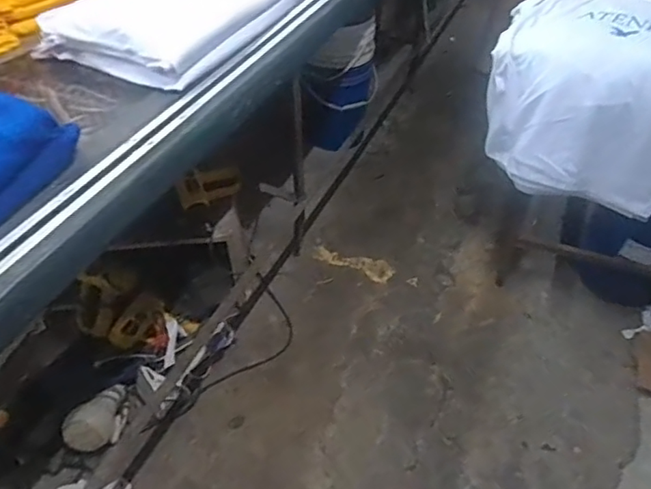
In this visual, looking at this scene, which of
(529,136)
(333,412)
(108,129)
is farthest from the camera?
(333,412)

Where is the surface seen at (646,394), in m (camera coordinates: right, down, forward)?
(0.926, 0.434, 1.503)

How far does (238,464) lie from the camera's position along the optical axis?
141.5 cm

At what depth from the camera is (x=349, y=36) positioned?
1915 millimetres

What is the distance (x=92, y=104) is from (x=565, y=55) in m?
1.194

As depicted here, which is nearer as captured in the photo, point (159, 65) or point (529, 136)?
point (159, 65)

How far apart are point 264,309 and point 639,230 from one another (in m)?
1.232

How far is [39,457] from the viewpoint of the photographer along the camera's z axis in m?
1.414

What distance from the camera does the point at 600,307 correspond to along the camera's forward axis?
5.707 feet

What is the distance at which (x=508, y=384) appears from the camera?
1.541 metres

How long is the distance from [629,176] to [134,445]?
1.430 m

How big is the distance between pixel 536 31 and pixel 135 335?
143.4cm

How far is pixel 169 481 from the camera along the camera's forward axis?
4.586 ft

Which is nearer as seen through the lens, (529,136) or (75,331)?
(529,136)

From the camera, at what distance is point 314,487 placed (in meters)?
1.372

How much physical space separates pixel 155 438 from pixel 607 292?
140.6cm

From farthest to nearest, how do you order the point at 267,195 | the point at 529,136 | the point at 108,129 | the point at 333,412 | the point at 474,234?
the point at 474,234 → the point at 267,195 → the point at 333,412 → the point at 529,136 → the point at 108,129

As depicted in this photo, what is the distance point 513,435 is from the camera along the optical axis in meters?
1.449

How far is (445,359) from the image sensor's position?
1.588m

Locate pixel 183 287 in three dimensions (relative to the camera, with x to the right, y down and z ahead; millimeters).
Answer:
(-410, 126, 1660)

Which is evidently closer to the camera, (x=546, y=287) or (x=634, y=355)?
(x=634, y=355)

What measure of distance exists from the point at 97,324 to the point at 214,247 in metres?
0.384

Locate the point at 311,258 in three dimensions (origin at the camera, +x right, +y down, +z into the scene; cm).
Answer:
(-4.1, 5.0, 191.1)
